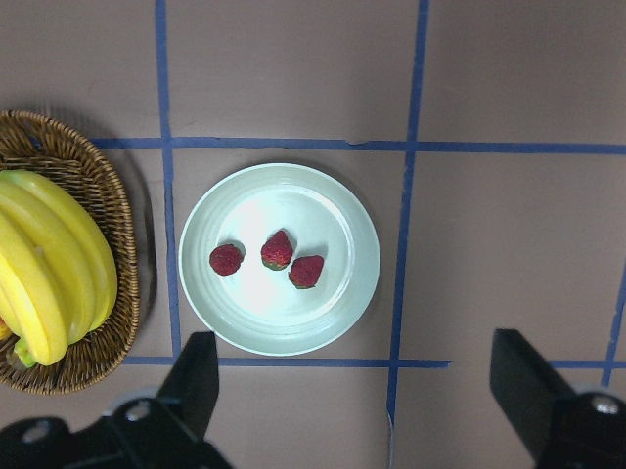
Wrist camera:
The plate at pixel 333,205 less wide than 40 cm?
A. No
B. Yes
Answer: B.
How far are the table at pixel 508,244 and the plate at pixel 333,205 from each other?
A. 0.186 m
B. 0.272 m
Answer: A.
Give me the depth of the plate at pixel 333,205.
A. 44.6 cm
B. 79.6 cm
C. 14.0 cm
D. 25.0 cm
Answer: A.
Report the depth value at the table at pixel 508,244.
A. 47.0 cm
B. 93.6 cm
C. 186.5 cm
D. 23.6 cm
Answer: A.
